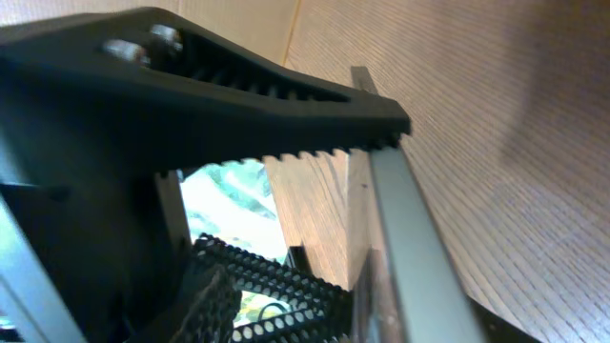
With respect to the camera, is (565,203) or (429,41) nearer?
(565,203)

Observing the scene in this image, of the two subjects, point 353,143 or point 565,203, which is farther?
point 565,203

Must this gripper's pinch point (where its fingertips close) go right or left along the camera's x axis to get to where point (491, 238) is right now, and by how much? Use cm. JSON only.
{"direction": "right", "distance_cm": 11.7}

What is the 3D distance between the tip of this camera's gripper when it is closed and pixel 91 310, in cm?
5.4

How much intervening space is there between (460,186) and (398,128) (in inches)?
6.96

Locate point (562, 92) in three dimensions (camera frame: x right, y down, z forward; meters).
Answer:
(0.135, -0.040, 0.159)

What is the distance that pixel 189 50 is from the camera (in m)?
0.082

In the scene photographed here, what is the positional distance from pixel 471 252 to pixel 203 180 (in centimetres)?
73.5

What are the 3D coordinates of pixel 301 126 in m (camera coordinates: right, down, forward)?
(0.000, -0.009, 0.060)

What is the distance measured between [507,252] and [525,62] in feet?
0.367

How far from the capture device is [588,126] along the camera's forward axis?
0.148m

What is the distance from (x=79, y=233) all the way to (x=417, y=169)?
0.783ft

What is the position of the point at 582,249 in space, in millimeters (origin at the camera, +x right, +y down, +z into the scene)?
(134, 38, 146)

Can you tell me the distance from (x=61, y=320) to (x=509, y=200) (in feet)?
0.688

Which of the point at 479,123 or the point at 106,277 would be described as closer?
the point at 106,277

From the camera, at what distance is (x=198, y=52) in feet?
0.267

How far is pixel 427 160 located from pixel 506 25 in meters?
0.104

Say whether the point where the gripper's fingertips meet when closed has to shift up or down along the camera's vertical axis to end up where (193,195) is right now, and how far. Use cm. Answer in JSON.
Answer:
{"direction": "down", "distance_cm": 3.6}

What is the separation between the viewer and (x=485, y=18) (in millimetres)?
206

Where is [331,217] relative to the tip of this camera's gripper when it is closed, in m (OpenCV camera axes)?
(0.038, 0.027, 0.305)

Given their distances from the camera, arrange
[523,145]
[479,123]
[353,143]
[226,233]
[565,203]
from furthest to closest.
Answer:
[226,233] > [479,123] > [523,145] > [565,203] > [353,143]

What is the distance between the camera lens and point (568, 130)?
0.155 metres

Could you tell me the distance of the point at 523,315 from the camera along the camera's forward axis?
0.168 m

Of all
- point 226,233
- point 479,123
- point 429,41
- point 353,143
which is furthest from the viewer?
point 226,233

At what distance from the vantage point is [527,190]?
0.172 meters

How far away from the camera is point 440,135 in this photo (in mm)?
236

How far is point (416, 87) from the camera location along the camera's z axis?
0.871 feet
